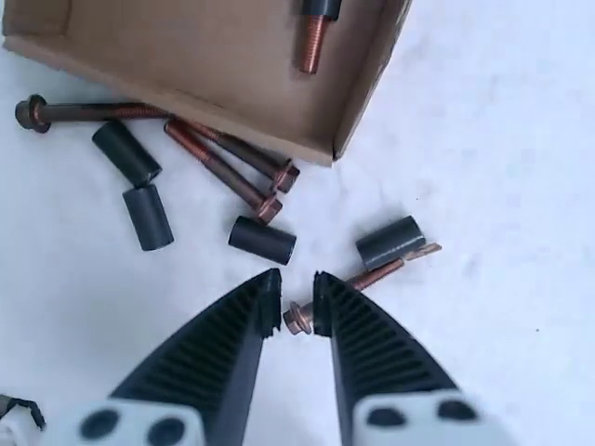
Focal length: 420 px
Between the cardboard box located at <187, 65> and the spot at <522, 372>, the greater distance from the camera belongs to the spot at <522, 372>.
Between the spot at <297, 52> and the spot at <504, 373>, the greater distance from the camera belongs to the spot at <504, 373>.
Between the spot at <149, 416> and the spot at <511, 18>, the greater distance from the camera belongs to the spot at <511, 18>.
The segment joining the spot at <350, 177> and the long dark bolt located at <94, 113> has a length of 13.5 cm.
